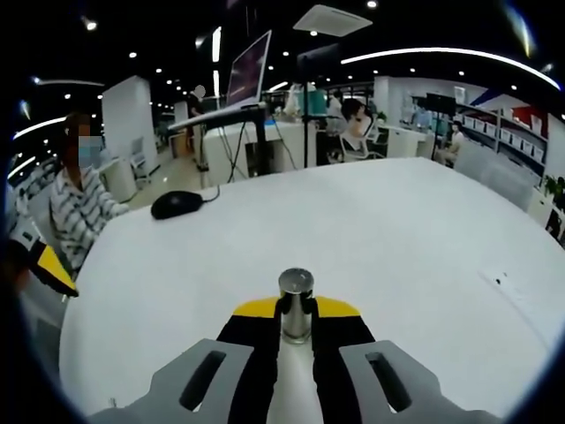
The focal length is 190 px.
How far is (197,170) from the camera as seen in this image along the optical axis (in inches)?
126.19

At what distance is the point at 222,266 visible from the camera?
19.5 centimetres

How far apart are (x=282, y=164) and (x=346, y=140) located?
0.785m

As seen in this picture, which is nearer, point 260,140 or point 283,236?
point 283,236

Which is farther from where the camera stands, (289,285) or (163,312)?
(163,312)

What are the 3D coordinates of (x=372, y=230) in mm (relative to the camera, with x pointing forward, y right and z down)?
(243, 111, 19)

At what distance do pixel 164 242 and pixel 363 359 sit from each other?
0.279 meters

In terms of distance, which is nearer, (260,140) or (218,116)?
(218,116)

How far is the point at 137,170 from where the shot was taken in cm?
258.7

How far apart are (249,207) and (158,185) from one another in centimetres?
343.4

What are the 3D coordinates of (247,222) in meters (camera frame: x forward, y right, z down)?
(0.271, -0.065, 0.009)

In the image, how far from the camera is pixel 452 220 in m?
0.250

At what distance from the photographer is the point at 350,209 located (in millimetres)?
293

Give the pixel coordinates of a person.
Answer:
[75,216]

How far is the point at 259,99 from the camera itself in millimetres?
416

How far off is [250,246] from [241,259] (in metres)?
0.023

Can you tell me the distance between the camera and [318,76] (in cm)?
136.6

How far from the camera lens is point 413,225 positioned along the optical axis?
24.5 centimetres

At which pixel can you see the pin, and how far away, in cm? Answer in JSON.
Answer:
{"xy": [296, 289], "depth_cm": 9.8}
